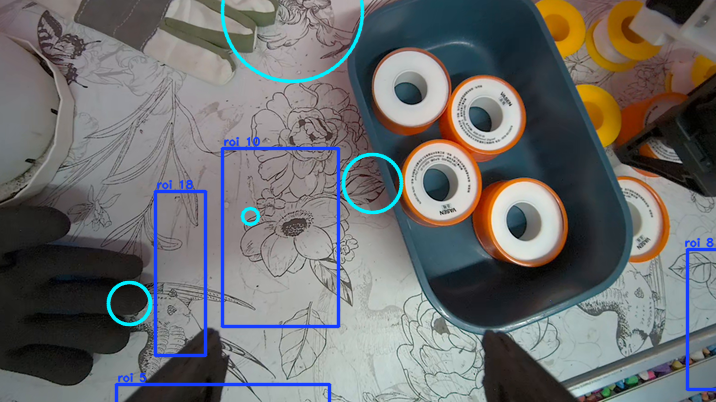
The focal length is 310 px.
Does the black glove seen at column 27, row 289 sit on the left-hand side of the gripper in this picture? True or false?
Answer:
true
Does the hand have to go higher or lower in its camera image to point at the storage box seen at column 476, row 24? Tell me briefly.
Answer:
Move the hand up.
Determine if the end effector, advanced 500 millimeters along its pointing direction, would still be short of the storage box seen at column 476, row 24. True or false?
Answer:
false
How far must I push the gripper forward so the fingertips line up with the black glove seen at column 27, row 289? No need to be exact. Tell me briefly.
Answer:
Roughly 114 millimeters ahead of the tips.
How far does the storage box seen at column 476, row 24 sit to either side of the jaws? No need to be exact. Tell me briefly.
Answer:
116 millimeters to the right, more or less.
